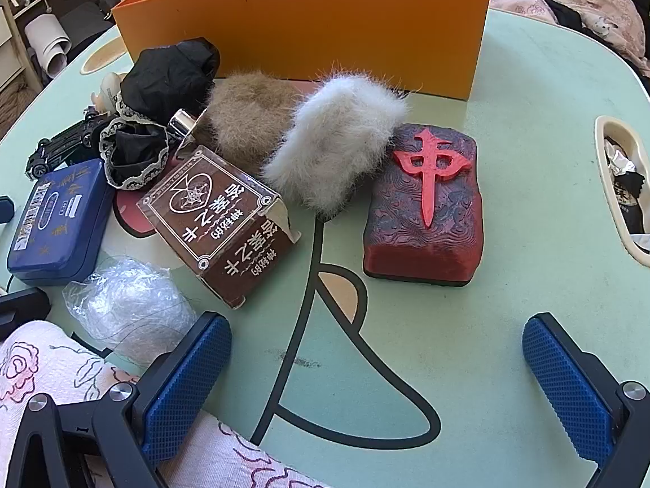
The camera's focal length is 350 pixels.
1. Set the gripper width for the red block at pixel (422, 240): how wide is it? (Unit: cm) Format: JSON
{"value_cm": 3.7}
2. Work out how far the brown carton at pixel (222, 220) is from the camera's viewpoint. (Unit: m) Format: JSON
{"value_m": 0.111}
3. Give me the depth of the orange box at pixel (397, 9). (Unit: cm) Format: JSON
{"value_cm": 14.4}
